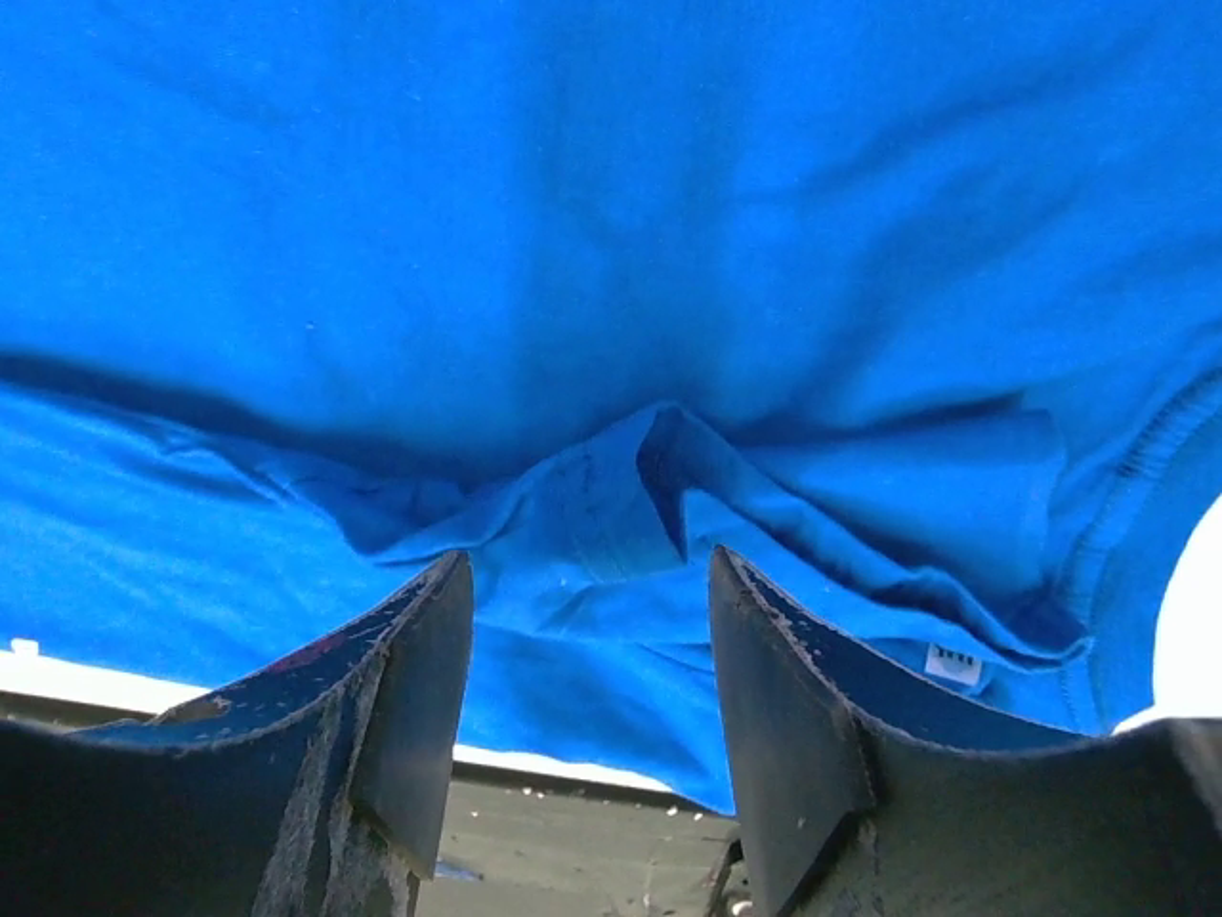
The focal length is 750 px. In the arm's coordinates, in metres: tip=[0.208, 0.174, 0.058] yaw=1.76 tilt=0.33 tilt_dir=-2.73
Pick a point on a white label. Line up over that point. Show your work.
White label: pixel (957, 667)
Spot straight below the gripper: (600, 507)
Gap right in the picture ≈ 0.099 m
Gap up in the picture ≈ -0.061 m
Picture right, in the arm's axes = (cos(yaw), sin(yaw)) = (cos(1.76), sin(1.76)) = (-0.188, 0.982)
Picture up, in the arm's axes = (-sin(yaw), cos(yaw)) = (-0.982, -0.188)
Move = gap right × picture right + gap up × picture up = 0.099 × (-0.188, 0.982) + (-0.061) × (-0.982, -0.188) = (0.041, 0.109) m
Goal = tip + move = (0.208, 0.174) + (0.041, 0.109) = (0.249, 0.283) m
Distance to move = √(0.041² + 0.109²) = 0.116 m
Lined up already (within 0.02 m)? 0.116 ≥ 0.02, so no
